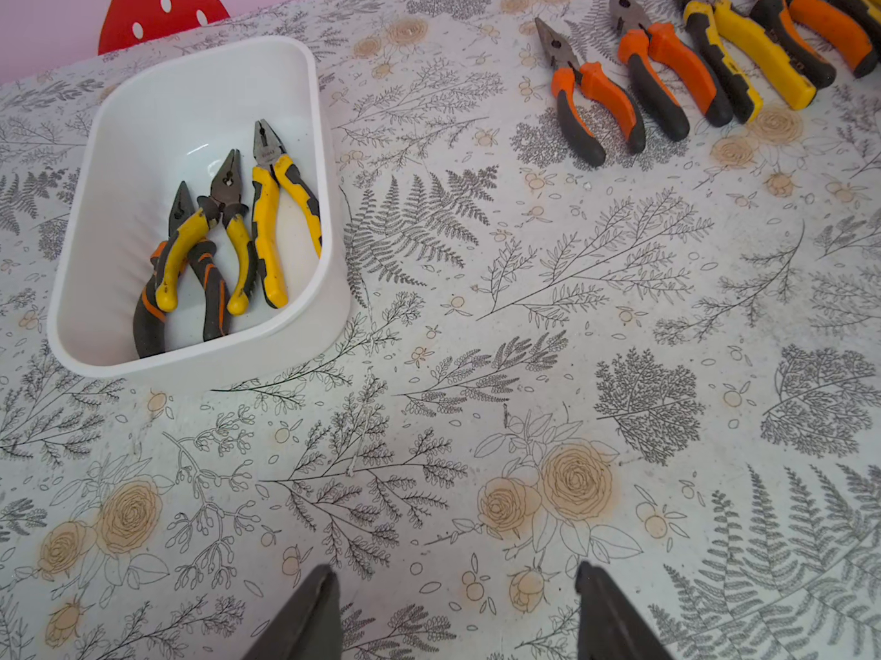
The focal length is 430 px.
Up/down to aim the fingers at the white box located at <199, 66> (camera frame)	up
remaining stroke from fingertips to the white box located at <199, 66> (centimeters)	30.1
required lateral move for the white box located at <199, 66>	left
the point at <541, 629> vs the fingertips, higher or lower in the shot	lower
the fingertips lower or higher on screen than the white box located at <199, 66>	lower
